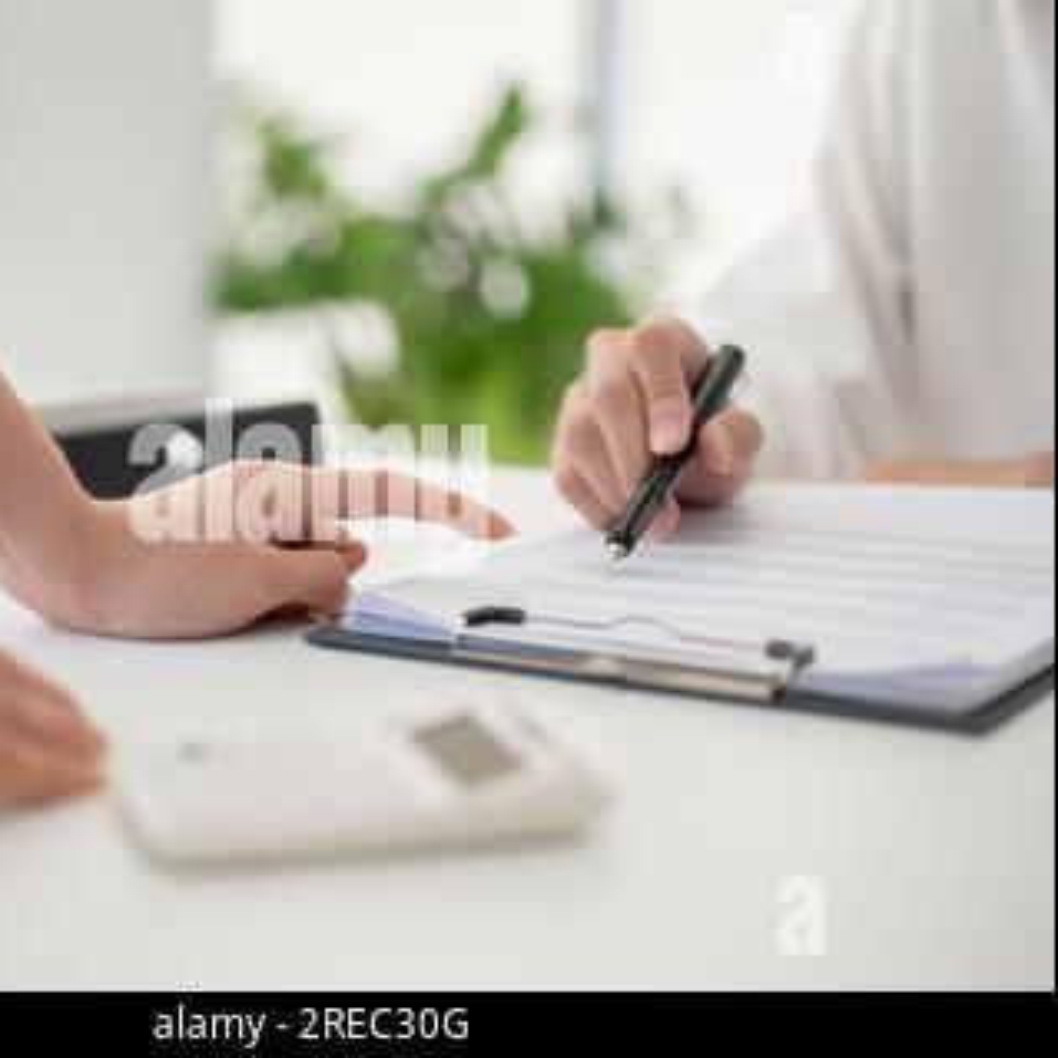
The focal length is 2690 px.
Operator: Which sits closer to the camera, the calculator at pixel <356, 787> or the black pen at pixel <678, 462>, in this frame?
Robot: the calculator
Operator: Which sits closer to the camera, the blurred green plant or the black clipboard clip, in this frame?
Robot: the black clipboard clip
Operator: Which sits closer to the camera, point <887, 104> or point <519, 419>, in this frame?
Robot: point <887, 104>
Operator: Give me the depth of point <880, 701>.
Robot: about 87.2 cm
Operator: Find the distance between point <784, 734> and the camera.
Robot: about 86.6 cm
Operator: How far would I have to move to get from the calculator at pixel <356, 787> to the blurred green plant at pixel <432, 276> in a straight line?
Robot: about 205.2 cm
